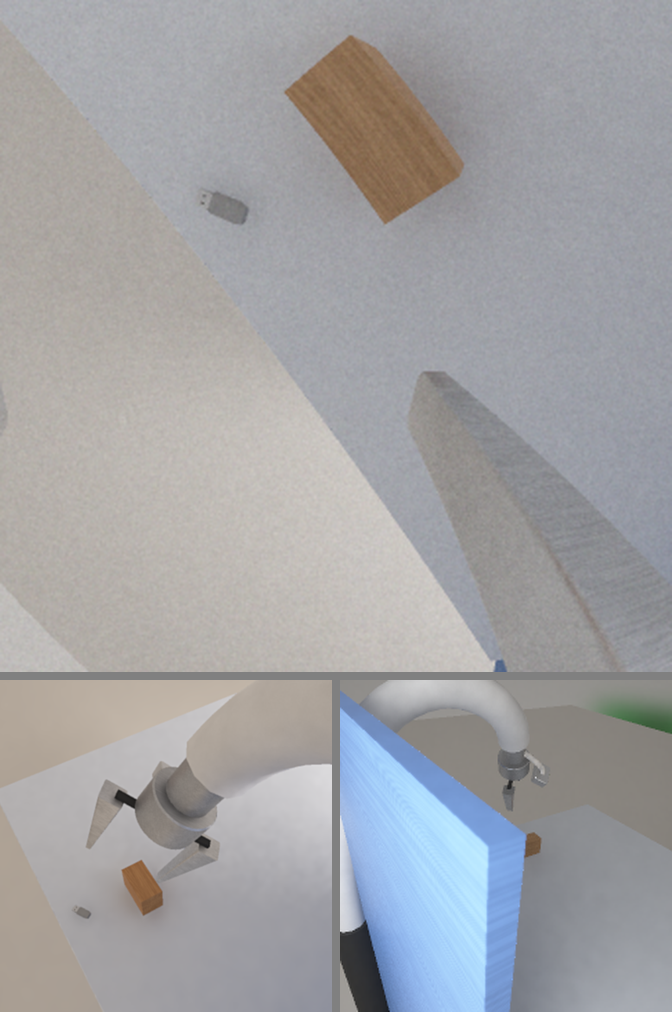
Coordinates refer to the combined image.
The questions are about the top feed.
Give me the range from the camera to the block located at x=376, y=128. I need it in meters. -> 0.216 meters
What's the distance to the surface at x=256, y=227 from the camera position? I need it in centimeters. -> 31.8 centimeters
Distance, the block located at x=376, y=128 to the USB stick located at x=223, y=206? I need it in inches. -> 5.2 inches
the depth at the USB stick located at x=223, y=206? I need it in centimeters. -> 30.8 centimeters
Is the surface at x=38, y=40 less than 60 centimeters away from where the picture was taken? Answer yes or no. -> yes
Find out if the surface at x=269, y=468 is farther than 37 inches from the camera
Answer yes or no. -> yes
